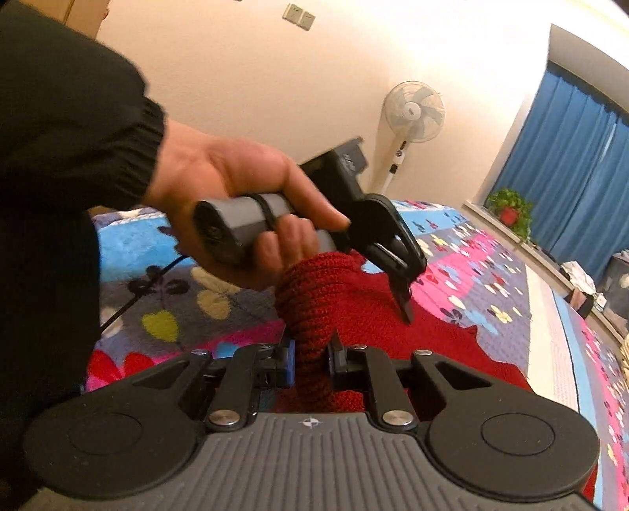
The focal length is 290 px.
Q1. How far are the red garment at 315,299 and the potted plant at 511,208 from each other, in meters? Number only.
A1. 2.241

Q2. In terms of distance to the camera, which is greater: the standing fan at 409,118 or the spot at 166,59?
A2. standing fan at 409,118

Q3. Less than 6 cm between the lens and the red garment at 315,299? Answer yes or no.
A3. no

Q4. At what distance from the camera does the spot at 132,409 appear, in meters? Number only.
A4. 0.053

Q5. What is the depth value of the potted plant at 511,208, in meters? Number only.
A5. 1.790

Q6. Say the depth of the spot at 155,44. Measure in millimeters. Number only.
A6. 725

